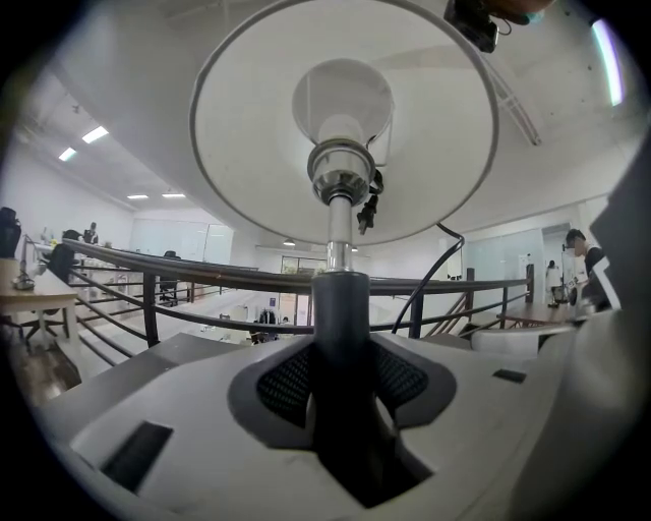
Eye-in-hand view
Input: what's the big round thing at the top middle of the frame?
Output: It's a white lampshade seen from below, with a bulb inside it.
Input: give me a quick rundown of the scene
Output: We're looking up at a lamp in a bright, white-walled indoor space that looks like an office or workshop. A dark metal railing runs across behind it, with desks, chairs and a few people further back. The view is wide-angle with dark corners.
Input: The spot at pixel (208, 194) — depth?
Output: Maybe 2.291m.
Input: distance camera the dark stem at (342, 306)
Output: I'd estimate 0.093m.
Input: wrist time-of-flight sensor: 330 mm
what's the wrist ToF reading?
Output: The wrist time-of-flight sensor reads 330 mm.
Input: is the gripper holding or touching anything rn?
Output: No clear grip or contact visible
